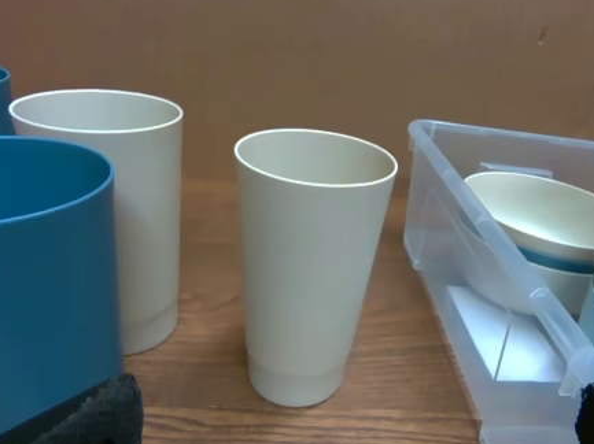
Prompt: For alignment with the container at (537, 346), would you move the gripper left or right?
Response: It's right for the container at (537, 346).

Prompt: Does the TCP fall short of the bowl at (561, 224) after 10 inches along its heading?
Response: yes

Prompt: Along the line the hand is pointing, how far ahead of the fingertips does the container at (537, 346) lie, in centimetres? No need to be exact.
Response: About 11 centimetres, forward only.

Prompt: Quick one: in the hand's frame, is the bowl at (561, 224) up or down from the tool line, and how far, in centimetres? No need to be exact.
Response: The gripper's vertical error to the bowl at (561, 224), expressed in its own frame, is 12 centimetres down.

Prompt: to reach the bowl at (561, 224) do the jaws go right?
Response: yes

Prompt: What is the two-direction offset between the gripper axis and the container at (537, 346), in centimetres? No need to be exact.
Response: Move the gripper 9 centimetres to the right and 8 centimetres down.

